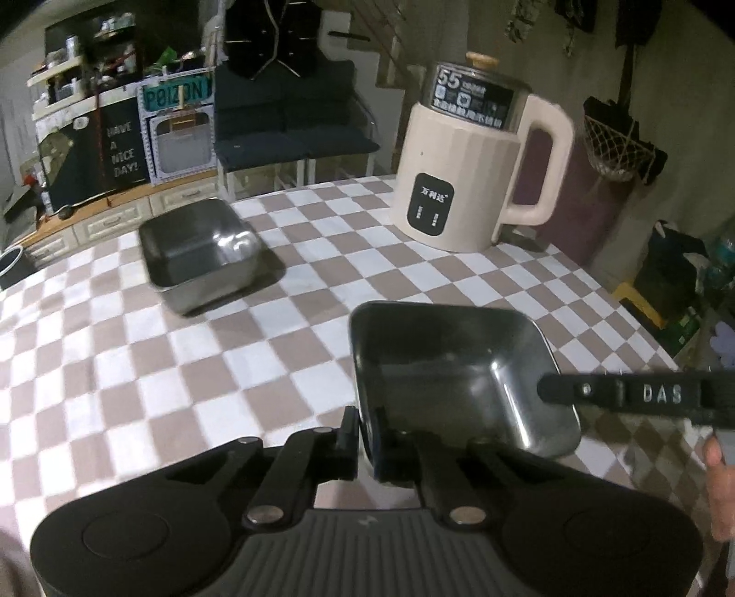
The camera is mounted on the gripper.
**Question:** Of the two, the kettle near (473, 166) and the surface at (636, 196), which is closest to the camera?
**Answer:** the kettle near (473, 166)

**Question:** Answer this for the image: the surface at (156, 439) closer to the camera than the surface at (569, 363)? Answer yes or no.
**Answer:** yes

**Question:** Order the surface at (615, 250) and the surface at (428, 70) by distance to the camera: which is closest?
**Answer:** the surface at (428, 70)

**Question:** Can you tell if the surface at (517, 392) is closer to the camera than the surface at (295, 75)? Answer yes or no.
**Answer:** yes

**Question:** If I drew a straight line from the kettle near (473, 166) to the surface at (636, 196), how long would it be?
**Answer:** approx. 186.7 centimeters

